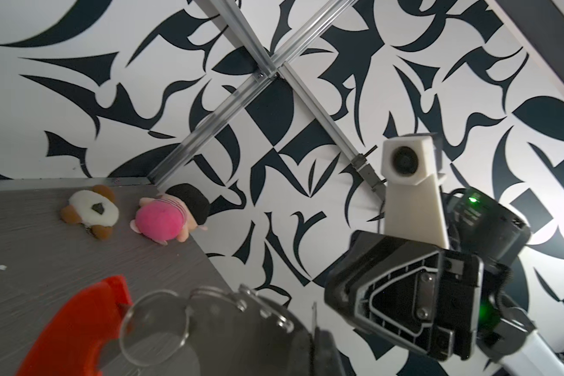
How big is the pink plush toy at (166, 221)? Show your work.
True span ≈ 15.4 cm
Endpoints: (157, 242), (185, 184)
Apparent span = √((185 − 157)² + (242 − 184)²) = 64 px
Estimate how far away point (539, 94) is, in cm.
71.9
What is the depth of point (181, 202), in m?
0.659
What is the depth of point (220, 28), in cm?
54.1
